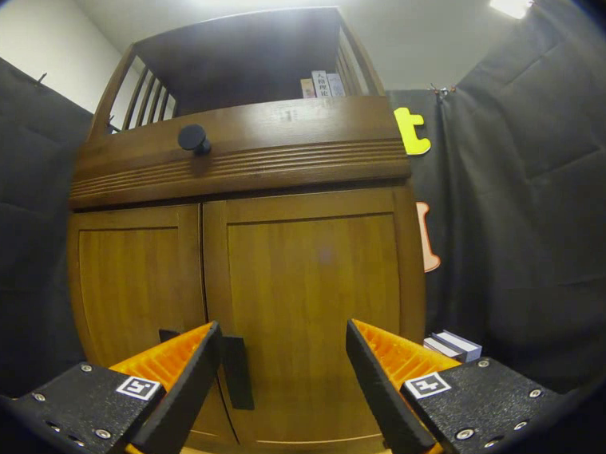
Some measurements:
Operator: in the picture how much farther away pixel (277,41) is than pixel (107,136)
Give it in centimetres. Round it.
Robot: 18 centimetres
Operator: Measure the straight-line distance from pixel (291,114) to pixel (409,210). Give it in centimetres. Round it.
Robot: 22 centimetres
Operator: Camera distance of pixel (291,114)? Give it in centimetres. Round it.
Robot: 33 centimetres
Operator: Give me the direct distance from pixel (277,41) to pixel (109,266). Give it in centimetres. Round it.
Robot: 71 centimetres
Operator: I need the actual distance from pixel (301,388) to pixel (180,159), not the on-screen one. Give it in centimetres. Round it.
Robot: 40 centimetres
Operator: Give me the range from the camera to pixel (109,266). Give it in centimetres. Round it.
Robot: 31 centimetres
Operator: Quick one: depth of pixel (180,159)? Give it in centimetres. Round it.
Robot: 32 centimetres
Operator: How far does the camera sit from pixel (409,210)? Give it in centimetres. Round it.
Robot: 30 centimetres
